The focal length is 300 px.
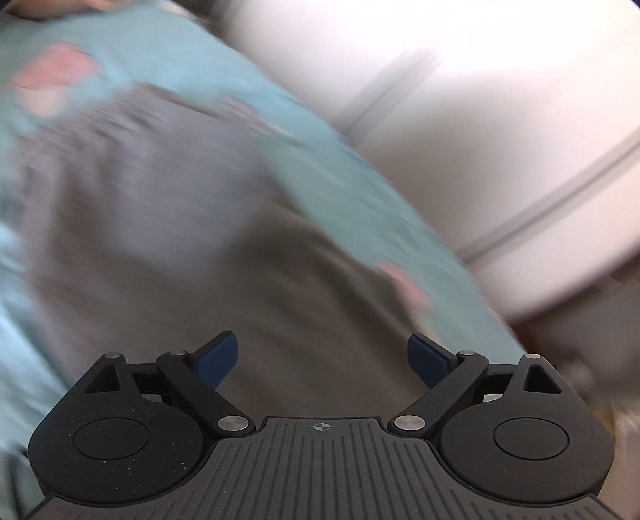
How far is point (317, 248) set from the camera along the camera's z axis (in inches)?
10.72

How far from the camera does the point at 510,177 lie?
107.3cm

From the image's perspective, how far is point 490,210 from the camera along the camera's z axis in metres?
1.189

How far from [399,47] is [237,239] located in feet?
3.784

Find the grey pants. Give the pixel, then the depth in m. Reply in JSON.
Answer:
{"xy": [168, 224], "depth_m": 0.195}

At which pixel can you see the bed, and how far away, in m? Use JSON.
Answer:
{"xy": [360, 188], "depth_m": 0.387}

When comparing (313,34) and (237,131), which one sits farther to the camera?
(313,34)

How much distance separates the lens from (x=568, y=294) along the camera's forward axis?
4.025 ft

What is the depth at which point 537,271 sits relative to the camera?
49.11 inches

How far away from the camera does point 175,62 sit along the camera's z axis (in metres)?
0.290

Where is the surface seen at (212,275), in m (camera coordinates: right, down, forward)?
(-0.081, 0.009, 0.207)

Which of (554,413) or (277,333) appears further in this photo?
(277,333)

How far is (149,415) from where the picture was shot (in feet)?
0.184

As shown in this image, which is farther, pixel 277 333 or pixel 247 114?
pixel 247 114

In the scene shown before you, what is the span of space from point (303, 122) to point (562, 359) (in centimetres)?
272.2

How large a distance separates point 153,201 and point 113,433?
18.5cm

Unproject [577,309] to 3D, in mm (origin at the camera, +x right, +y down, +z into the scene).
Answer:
(2405, 437, 2020)

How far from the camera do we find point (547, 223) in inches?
43.41

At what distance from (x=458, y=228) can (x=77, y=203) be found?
1.415 m
